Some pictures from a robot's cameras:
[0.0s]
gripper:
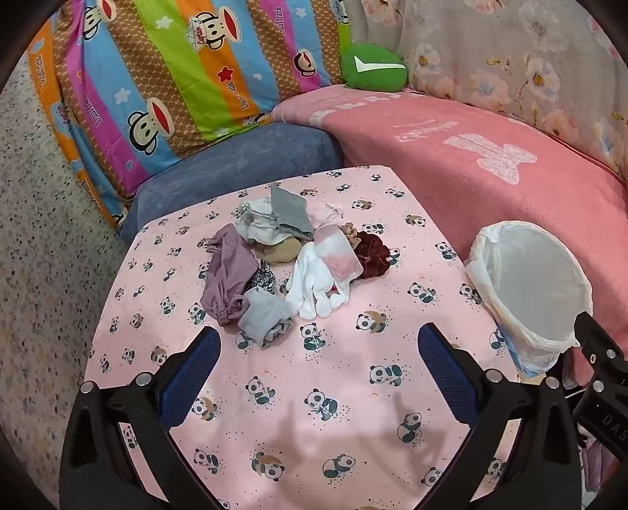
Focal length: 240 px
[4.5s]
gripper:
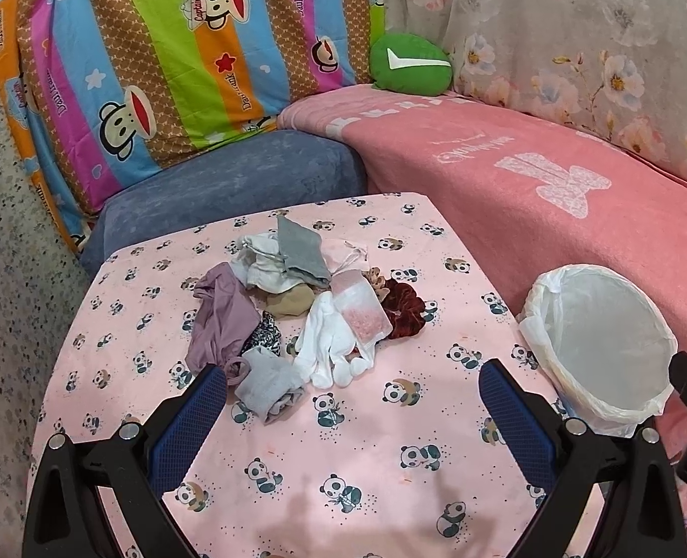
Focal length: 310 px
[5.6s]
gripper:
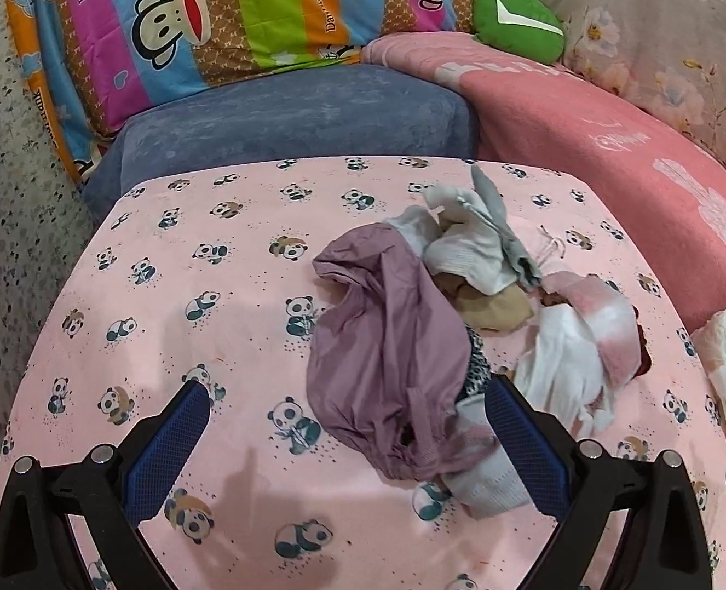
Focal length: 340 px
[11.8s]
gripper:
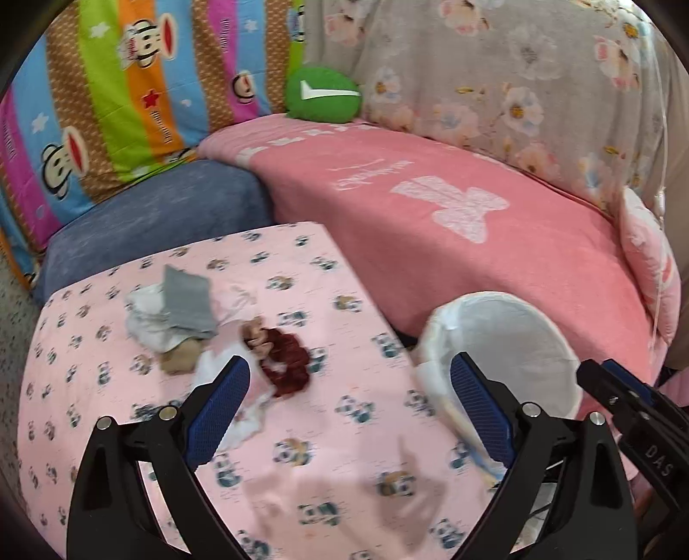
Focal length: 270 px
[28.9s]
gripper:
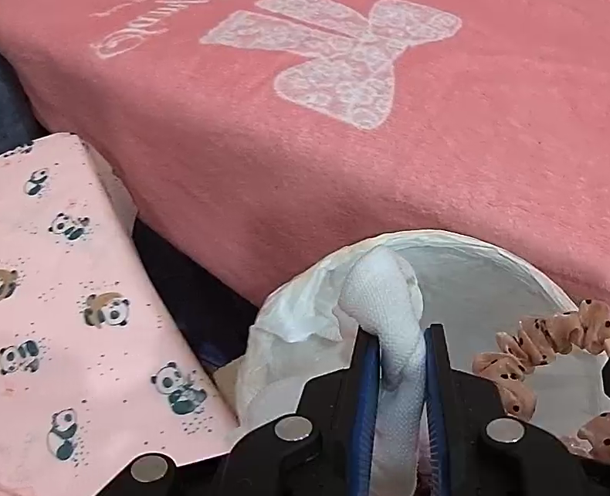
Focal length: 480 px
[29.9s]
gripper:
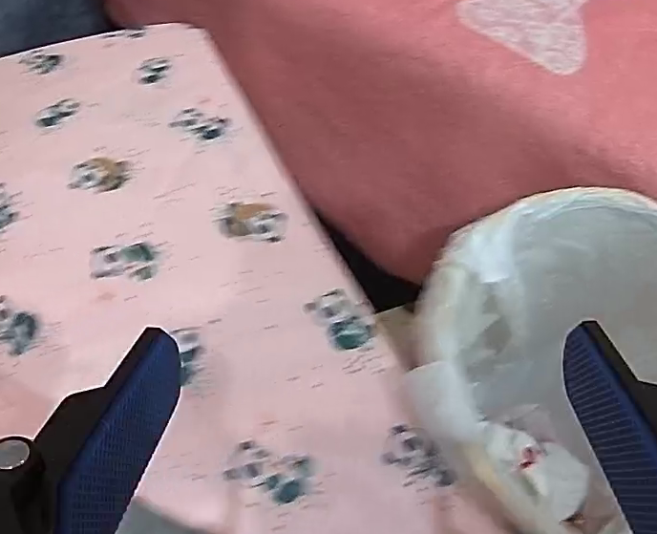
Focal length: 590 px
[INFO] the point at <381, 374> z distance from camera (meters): 0.290
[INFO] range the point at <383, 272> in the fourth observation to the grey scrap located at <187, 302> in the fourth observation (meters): 0.363
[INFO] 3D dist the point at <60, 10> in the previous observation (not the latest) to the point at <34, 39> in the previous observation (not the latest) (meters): 0.050
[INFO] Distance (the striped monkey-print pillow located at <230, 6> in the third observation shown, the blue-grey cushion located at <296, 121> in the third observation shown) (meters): 0.402
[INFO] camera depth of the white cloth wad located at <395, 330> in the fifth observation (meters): 0.116
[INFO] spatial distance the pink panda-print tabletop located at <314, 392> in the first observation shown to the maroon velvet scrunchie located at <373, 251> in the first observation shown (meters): 0.195
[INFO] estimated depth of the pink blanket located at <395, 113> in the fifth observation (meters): 0.388
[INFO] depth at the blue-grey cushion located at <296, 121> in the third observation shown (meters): 0.501
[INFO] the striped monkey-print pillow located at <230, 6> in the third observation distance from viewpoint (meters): 0.505
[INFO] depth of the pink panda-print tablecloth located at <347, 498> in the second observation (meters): 0.208
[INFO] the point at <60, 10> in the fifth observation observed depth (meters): 0.491
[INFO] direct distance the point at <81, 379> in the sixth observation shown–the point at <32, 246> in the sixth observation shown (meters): 0.089
